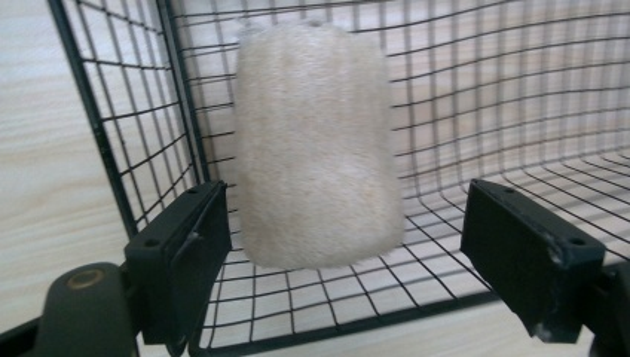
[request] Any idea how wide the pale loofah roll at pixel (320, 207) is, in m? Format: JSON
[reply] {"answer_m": 0.051}
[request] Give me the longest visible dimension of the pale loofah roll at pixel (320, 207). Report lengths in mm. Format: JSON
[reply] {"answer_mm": 76}
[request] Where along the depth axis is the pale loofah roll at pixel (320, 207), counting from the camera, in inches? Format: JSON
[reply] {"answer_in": 4.0}
